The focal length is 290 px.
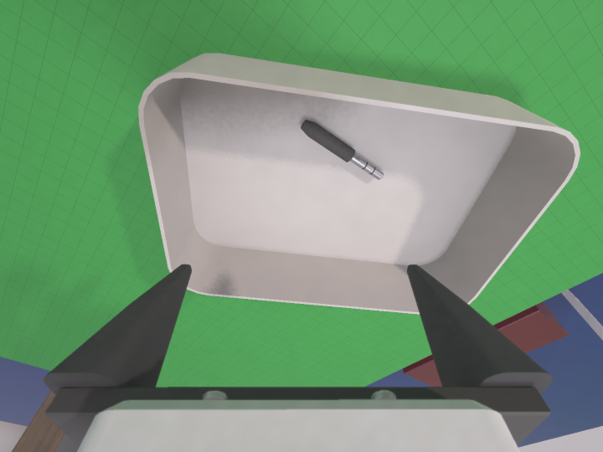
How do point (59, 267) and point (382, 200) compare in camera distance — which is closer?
point (382, 200)

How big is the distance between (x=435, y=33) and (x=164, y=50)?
0.529 ft

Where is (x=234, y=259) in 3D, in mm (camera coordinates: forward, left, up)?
(261, 60, -29)

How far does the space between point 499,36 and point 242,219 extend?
213 millimetres

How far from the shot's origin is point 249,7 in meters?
0.165

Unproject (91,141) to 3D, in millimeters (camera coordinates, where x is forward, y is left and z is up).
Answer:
(213, 152, 61)

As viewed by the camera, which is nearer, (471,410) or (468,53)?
(471,410)

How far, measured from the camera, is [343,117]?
0.199 m

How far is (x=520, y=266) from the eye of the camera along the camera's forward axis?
29.1 cm

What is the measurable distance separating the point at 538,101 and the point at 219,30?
209mm

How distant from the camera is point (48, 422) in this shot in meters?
1.666

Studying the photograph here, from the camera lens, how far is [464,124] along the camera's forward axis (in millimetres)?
202

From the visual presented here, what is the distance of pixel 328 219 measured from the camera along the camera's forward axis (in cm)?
25.2

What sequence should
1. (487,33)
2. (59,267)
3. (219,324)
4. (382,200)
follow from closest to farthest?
(487,33)
(382,200)
(59,267)
(219,324)

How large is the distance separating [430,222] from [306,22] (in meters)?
0.178

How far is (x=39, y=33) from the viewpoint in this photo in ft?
0.568

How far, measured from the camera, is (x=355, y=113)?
0.648 feet
